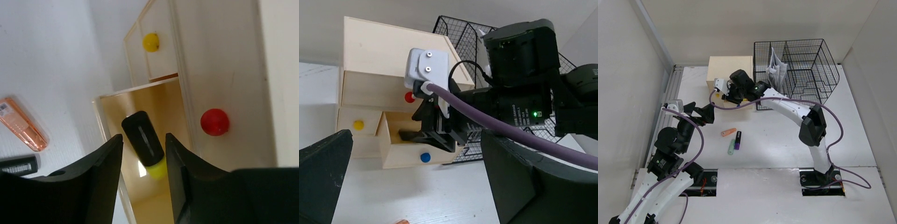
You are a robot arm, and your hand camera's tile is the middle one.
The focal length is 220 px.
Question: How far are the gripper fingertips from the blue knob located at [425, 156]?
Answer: 26.8 cm

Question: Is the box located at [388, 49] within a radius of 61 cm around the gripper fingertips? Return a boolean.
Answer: true

